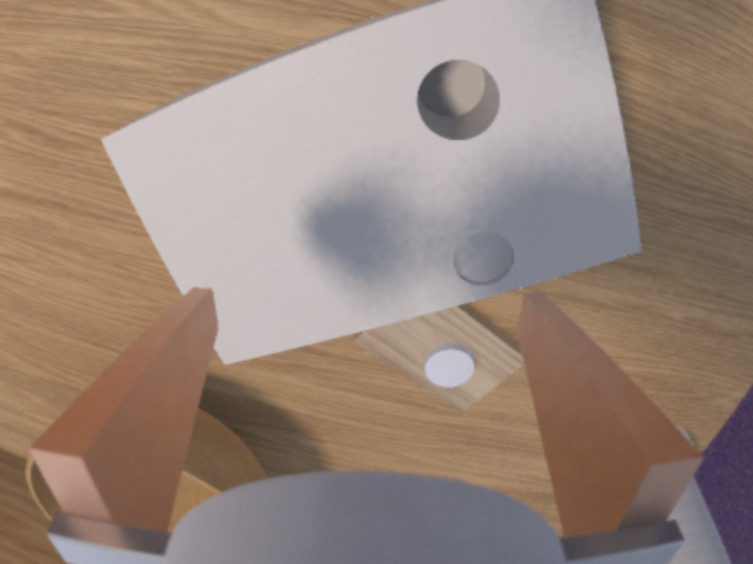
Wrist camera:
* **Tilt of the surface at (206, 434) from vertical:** 21 degrees
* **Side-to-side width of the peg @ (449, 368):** 1 inch
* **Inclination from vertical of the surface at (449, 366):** 90 degrees
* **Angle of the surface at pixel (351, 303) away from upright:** 90 degrees
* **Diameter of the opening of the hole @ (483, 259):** 1 inch
